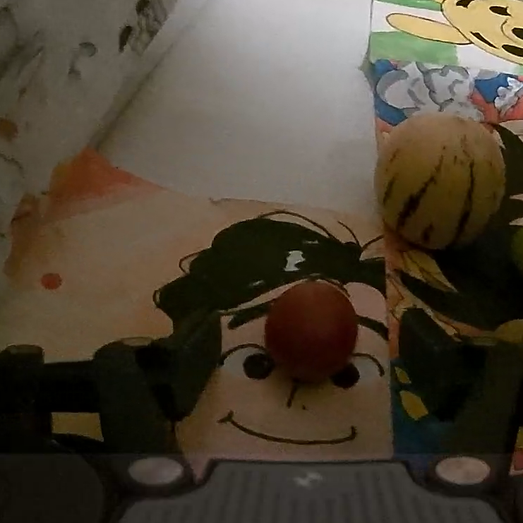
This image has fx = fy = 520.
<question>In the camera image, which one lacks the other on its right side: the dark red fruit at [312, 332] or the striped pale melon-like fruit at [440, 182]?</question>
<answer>the striped pale melon-like fruit</answer>
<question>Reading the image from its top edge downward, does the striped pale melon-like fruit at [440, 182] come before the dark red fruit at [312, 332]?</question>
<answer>yes</answer>
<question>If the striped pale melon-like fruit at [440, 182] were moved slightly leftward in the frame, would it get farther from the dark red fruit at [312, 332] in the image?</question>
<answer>no</answer>
